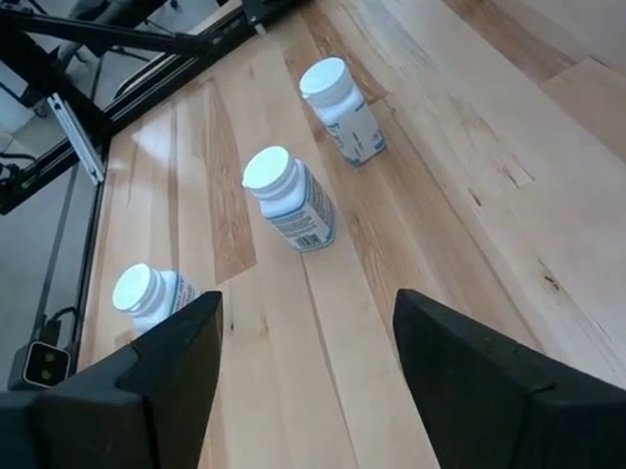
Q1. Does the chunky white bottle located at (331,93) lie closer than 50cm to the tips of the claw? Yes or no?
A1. Yes

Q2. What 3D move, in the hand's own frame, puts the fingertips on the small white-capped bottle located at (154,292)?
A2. Left 10.0cm / down 9.7cm / forward 19.4cm

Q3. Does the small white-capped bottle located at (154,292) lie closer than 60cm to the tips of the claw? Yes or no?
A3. Yes

